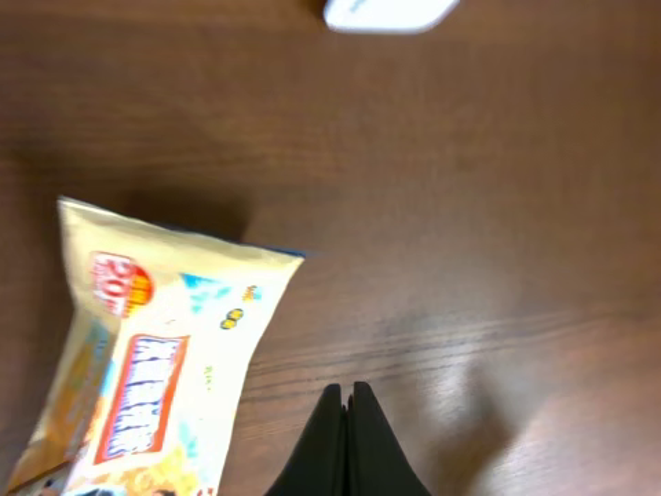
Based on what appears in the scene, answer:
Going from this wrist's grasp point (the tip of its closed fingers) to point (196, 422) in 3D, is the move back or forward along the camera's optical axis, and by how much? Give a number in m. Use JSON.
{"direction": "forward", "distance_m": 0.200}

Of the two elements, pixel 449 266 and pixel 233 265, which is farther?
pixel 449 266

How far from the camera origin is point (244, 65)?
1.002 ft

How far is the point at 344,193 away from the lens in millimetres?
339

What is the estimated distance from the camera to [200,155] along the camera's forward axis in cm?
30.3

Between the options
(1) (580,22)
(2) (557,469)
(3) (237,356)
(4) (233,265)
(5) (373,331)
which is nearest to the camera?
(4) (233,265)

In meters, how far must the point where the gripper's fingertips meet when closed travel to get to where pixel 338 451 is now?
0.029

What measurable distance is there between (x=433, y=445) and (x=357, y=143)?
269mm

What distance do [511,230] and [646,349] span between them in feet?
0.774

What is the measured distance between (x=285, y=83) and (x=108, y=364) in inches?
8.38

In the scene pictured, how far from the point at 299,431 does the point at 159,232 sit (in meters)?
0.193

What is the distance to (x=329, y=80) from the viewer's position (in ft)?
1.066

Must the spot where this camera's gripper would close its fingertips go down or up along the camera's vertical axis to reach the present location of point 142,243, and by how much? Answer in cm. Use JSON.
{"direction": "up", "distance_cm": 3.6}

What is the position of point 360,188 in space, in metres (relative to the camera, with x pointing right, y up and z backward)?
(0.023, 0.046, -0.342)

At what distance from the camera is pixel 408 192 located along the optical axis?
35.5 cm

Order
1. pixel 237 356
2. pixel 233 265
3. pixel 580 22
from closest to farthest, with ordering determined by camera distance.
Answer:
1. pixel 233 265
2. pixel 237 356
3. pixel 580 22

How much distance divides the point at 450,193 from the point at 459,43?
0.396 feet

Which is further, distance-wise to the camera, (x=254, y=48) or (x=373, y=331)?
(x=373, y=331)

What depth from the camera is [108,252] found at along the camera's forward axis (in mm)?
242

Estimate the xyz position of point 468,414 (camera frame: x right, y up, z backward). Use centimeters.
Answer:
(12.6, -15.1, -40.0)

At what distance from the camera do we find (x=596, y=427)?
45.8 cm

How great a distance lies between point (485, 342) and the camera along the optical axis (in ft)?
1.303

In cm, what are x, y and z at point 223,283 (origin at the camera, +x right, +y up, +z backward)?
(-6.3, -2.1, -27.0)

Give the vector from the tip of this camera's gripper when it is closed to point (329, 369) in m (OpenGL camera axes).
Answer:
(-0.004, -0.062, -0.256)

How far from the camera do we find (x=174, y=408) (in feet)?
0.937

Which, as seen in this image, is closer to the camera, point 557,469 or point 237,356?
point 237,356

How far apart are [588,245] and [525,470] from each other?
23.1cm
